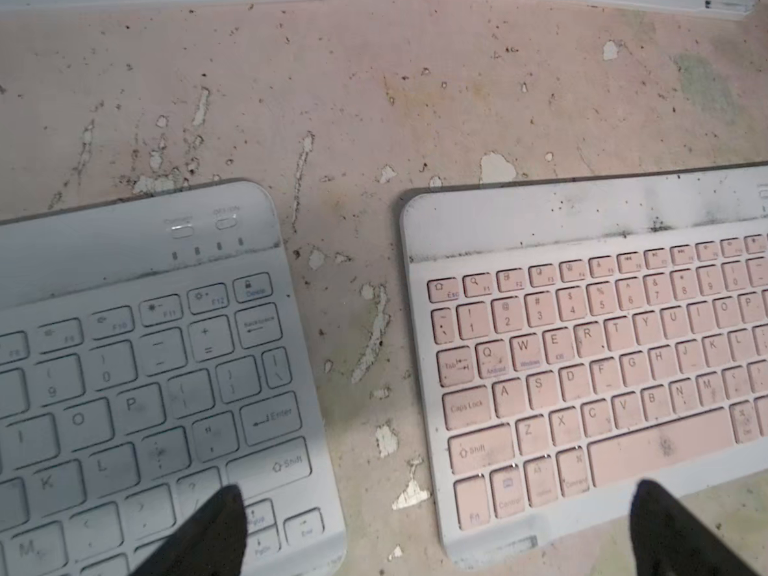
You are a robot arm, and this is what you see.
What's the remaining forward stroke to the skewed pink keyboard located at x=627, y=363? 4.0 inches
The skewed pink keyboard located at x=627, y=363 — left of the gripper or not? no
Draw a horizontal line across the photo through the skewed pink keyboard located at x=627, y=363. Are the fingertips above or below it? below
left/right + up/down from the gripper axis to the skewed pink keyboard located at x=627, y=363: right by 3.6 inches, down by 2.5 inches
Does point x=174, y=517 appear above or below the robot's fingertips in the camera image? below
